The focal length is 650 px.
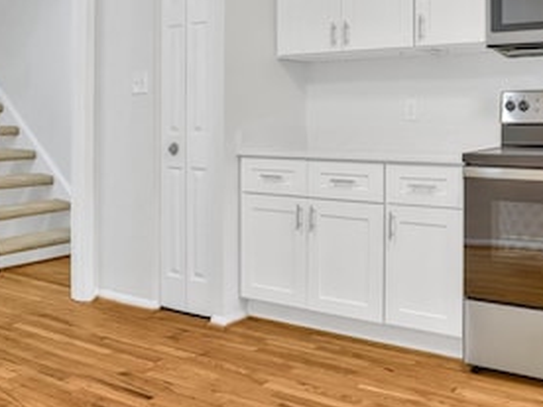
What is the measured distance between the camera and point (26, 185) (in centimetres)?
549

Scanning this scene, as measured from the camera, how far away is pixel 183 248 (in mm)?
3762

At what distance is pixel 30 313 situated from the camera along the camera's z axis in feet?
12.8

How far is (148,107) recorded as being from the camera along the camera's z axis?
3.81m

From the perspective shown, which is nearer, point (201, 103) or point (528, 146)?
point (528, 146)

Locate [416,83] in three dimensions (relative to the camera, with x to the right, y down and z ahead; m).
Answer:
(0.81, -0.67, 3.50)

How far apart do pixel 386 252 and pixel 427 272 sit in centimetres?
22

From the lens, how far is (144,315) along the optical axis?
150 inches

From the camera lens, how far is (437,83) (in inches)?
135

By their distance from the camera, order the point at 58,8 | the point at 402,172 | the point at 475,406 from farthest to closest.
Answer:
the point at 58,8 > the point at 402,172 > the point at 475,406

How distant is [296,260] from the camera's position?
11.2ft

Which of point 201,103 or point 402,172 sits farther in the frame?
point 201,103

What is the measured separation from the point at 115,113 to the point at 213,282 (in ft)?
3.99

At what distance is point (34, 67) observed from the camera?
5.89 meters

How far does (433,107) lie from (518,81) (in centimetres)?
48

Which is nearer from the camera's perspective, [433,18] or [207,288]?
[433,18]

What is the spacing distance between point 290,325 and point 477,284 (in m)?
1.12

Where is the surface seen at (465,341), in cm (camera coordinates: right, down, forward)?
(86, 60, 287)

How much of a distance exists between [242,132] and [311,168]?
492 millimetres

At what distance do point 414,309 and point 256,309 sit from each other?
0.99 metres

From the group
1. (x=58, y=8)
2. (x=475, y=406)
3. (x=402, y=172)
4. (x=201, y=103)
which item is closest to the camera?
(x=475, y=406)

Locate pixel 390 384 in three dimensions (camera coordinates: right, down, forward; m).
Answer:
(0.50, 0.75, 2.76)

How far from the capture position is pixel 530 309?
8.83 feet
